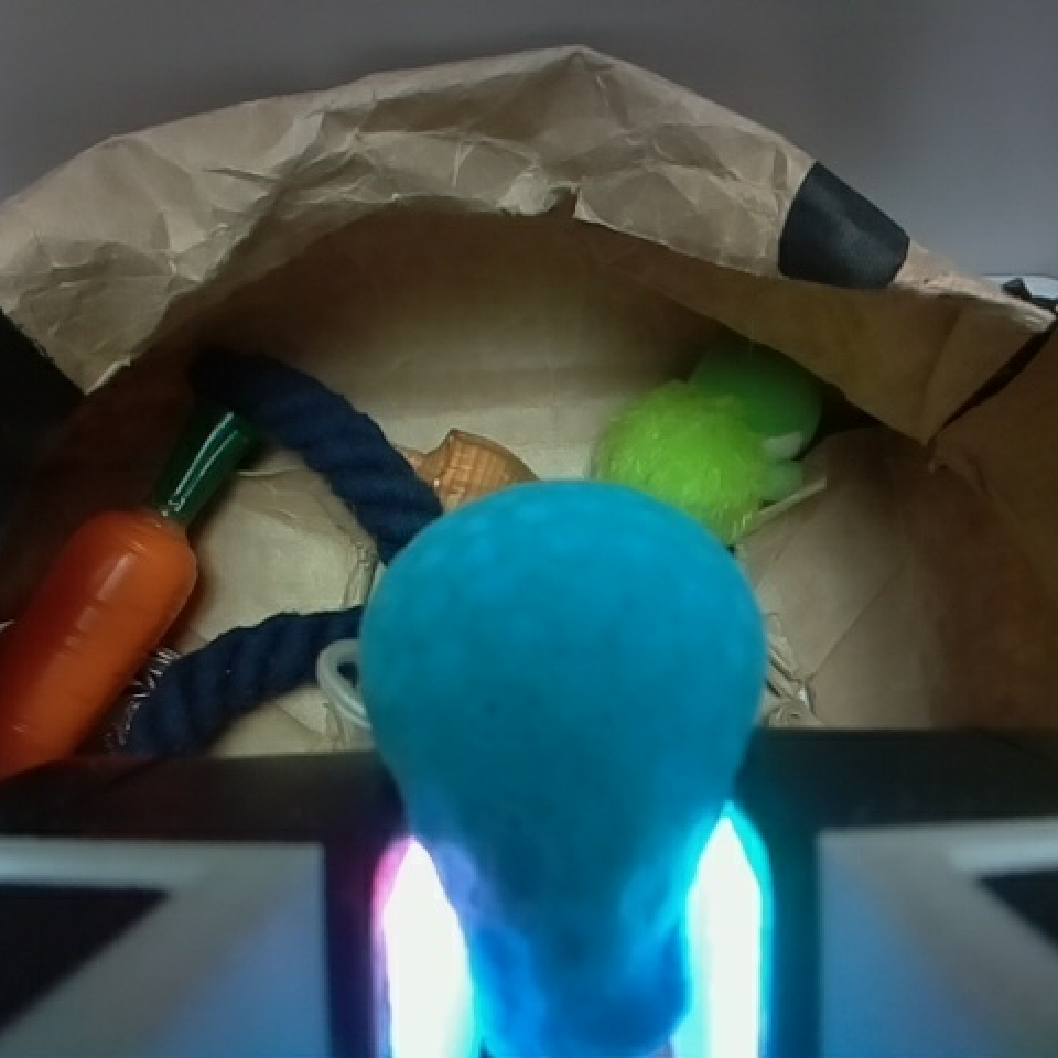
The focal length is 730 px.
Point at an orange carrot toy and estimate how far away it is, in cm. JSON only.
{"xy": [122, 578], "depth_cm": 16.4}
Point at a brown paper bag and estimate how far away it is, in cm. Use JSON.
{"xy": [490, 247], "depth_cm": 16.7}
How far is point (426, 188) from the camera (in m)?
0.129
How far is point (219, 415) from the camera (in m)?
0.183
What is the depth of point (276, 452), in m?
0.194
